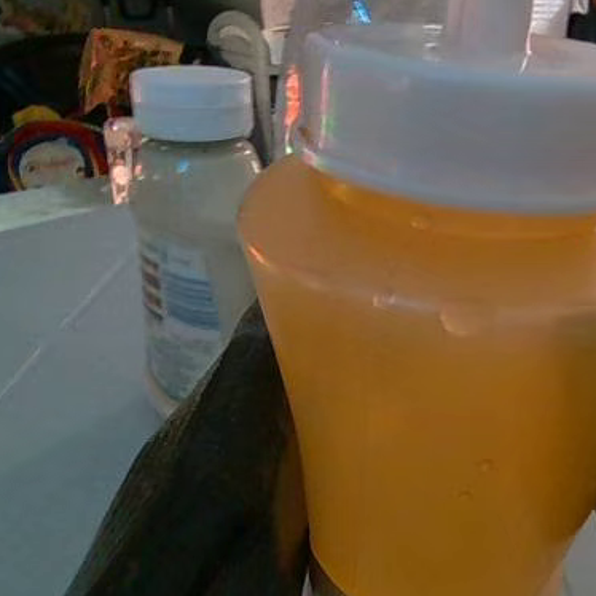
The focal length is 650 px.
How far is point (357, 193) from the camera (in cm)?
6.1
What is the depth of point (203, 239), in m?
0.210
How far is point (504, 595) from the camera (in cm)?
7.3
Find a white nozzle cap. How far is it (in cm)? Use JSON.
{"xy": [182, 104], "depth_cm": 20.1}
